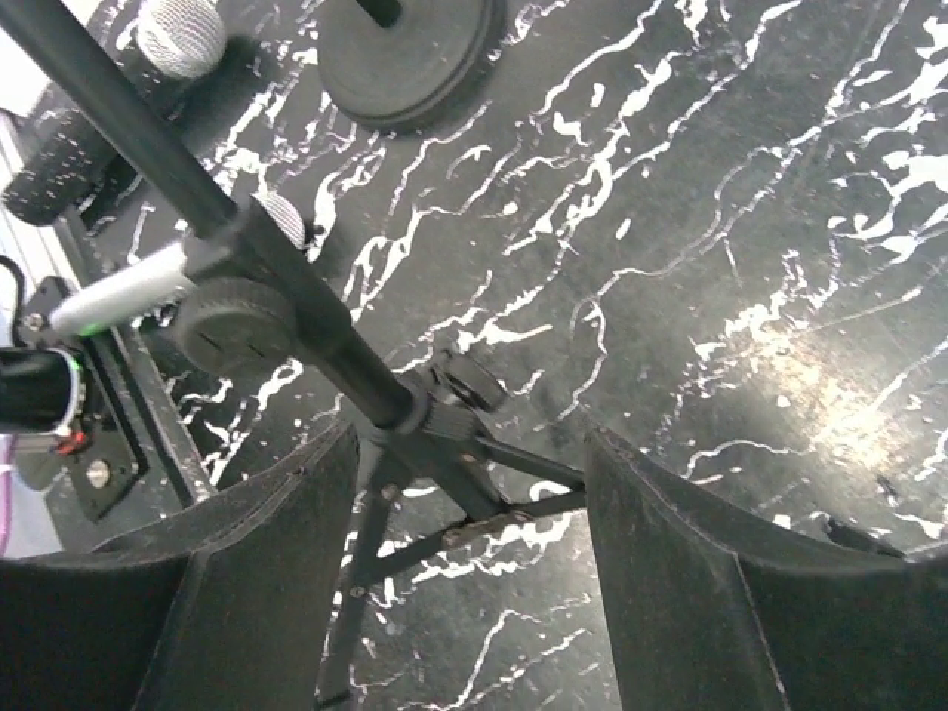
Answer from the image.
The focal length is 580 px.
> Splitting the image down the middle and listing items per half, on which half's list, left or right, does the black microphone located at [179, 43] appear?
left
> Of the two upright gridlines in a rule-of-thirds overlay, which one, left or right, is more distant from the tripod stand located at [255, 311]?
right
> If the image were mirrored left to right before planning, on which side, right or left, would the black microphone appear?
right
